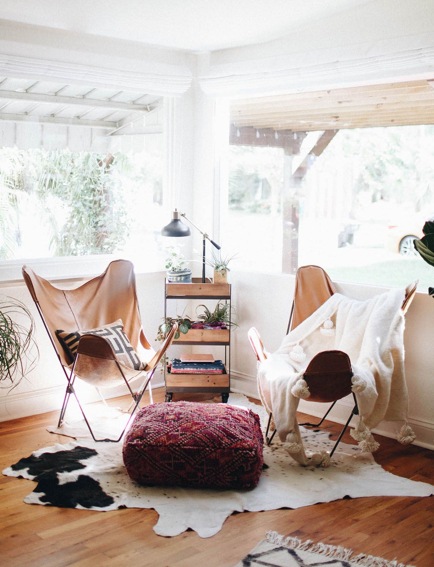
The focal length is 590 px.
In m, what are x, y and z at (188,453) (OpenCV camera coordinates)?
(-0.14, 0.81, 2.82)

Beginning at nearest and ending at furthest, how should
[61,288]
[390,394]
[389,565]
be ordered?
[389,565] < [390,394] < [61,288]

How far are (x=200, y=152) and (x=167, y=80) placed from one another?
59 centimetres

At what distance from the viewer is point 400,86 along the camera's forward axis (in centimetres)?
357

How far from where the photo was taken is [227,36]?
13.1 ft

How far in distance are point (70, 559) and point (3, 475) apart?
0.89 meters

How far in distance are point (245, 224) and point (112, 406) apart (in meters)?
1.65

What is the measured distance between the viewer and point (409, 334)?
11.7 feet

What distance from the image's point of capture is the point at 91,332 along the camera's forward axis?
3.67 m

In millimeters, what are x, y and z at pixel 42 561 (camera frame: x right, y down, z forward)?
(-676, 1077, 2285)

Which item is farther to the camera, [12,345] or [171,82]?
[171,82]

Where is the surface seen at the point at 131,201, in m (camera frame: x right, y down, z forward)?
(-0.65, -0.63, 4.49)

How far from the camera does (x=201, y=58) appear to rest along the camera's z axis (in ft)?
14.7

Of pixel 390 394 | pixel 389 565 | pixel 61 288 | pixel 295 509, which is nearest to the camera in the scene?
pixel 389 565

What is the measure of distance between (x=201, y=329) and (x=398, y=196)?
157 centimetres

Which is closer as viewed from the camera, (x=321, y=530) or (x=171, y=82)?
(x=321, y=530)

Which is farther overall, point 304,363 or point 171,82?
point 171,82

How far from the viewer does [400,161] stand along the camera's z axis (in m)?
3.64

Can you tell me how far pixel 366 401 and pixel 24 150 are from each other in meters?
2.67

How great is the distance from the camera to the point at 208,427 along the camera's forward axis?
2.91m

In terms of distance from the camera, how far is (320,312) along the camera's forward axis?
373cm

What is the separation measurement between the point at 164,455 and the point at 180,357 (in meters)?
1.67

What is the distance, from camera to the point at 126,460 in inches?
113
